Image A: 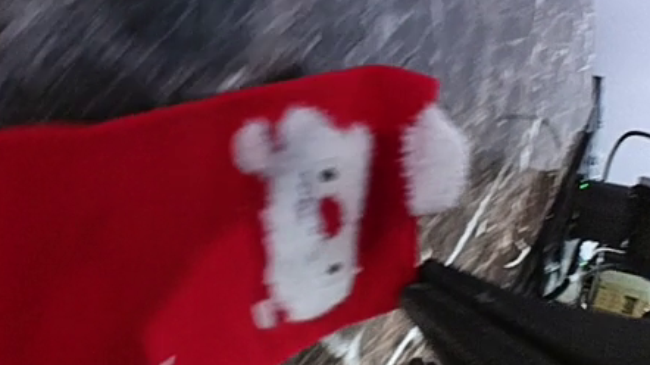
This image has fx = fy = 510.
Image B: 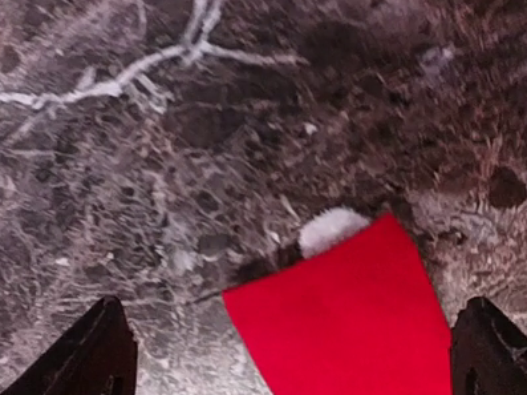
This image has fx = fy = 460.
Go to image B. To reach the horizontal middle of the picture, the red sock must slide left.
